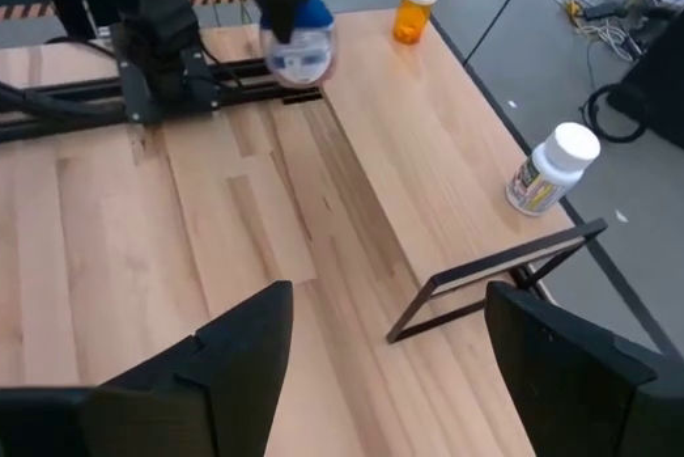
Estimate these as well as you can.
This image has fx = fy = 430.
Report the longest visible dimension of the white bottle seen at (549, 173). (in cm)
10.0 cm
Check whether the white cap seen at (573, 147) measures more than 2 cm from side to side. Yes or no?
yes
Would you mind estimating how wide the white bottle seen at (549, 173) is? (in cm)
4.9 cm
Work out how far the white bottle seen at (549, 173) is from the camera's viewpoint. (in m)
0.398 m
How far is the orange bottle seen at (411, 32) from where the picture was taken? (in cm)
55.6 cm
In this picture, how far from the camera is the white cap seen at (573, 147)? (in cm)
37.8 cm
